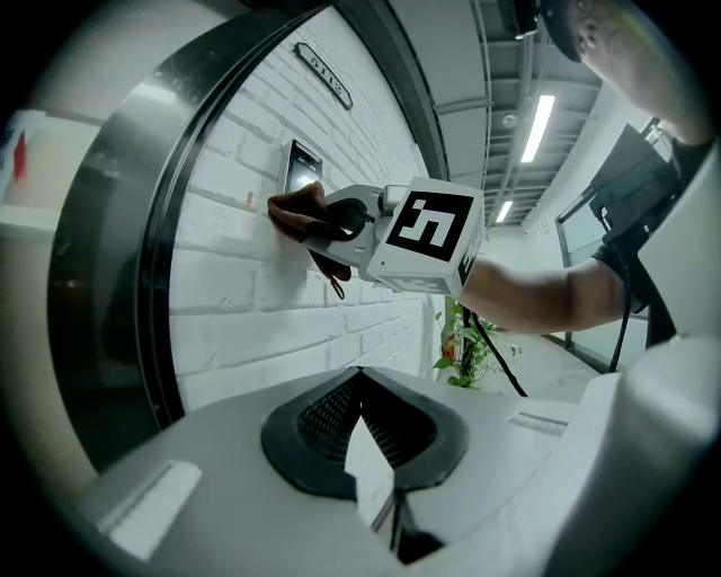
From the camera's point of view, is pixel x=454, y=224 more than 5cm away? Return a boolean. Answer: true
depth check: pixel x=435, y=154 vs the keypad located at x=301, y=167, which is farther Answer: pixel x=435, y=154
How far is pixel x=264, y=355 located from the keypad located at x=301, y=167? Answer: 28.1cm
